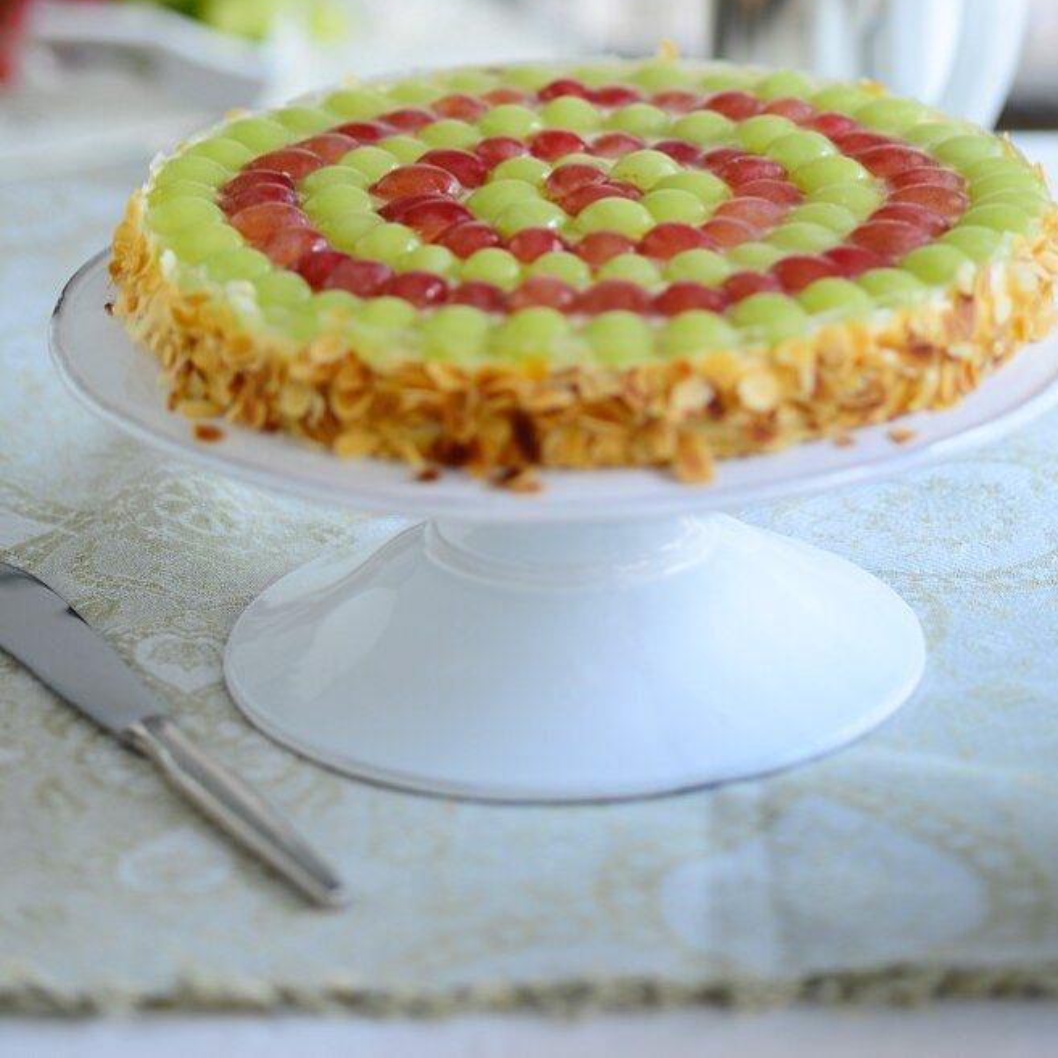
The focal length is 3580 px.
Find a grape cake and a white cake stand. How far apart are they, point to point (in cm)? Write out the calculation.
Grape cake: pixel (586, 263), depth ≈ 100.5 cm
White cake stand: pixel (562, 598), depth ≈ 102.3 cm
Gap in the image plane ≈ 9.7 cm
Depth gap = 102.3 − 100.5 = 1.8 cm
Straight-line distance = √(gap in the image plane² + depth gap²) = √(9.7² + 1.8²) = 9.9 cm
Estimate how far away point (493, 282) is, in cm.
99.4
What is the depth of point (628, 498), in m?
0.939
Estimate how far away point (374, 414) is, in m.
0.962
